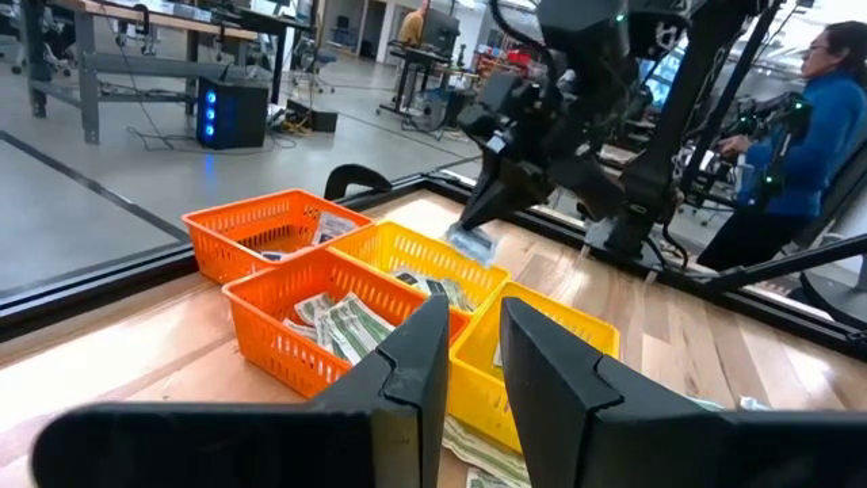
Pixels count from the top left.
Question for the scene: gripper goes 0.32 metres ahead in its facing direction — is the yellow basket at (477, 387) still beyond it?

no

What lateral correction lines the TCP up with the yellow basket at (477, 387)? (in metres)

right: 0.017 metres

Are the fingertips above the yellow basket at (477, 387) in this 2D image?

yes

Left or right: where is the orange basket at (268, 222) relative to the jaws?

left

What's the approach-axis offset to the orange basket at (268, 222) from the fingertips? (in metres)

0.364 metres

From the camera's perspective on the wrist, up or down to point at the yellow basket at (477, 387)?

down

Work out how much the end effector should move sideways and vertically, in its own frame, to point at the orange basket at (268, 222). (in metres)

left: 0.196 metres, then down: 0.084 metres

